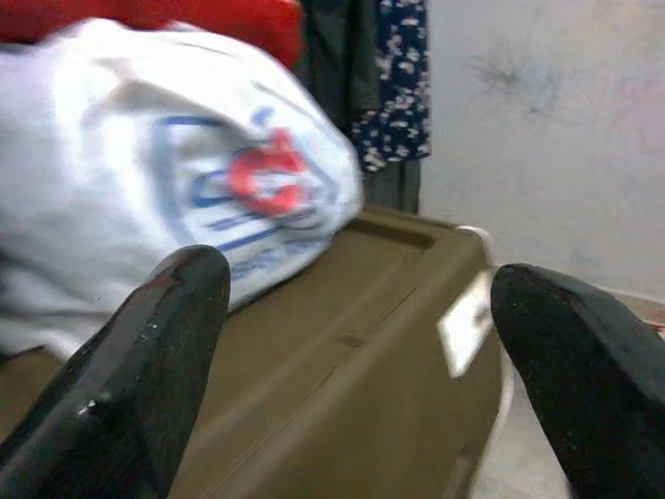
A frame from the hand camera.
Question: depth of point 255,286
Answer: Estimated at 325 millimetres.

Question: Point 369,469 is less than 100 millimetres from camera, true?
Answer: No

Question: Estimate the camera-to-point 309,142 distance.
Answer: About 364 millimetres from the camera.

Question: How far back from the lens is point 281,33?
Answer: Depth: 425 millimetres.

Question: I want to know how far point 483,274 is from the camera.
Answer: It's about 384 millimetres away.

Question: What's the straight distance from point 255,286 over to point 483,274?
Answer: Around 205 millimetres, point to point.

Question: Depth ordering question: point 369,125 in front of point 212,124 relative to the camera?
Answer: No

